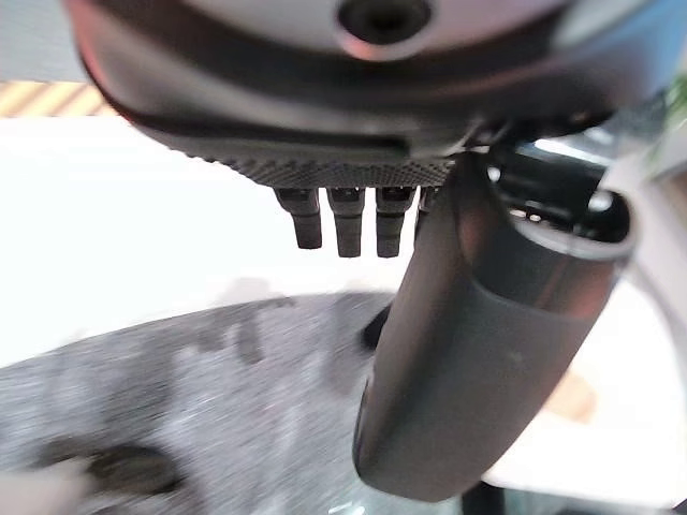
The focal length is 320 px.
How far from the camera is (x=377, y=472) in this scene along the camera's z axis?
88 mm

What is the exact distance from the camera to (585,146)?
0.05 m

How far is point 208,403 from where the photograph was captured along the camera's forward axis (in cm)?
53.5

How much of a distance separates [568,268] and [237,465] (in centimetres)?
58.6

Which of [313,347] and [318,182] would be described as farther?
[313,347]

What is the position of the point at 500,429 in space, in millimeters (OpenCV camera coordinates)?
(29, 34, 70)

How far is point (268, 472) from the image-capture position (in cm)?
45.0

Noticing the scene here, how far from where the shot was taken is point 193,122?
55 millimetres

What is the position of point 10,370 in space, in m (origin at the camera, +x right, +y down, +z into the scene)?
(-0.481, 0.136, 0.435)

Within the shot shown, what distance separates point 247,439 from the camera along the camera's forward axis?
1.691 ft

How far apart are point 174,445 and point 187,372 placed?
10.7 centimetres

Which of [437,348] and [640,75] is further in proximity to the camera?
[437,348]

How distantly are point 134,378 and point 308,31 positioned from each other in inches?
23.80

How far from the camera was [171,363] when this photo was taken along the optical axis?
52.7 centimetres

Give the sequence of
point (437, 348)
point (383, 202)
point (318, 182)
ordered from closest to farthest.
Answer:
point (437, 348)
point (318, 182)
point (383, 202)

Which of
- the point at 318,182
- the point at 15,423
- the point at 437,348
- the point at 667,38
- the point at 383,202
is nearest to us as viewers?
the point at 667,38

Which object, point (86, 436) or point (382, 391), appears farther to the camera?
point (86, 436)

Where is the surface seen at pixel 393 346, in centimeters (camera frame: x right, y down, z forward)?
(0.7, 1.7, 7.5)

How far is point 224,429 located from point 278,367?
12.6 cm

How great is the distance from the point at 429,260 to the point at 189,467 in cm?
60.2

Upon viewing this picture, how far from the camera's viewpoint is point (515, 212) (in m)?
0.05

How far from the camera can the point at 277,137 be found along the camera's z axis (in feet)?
0.18

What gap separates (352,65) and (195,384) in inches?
23.63
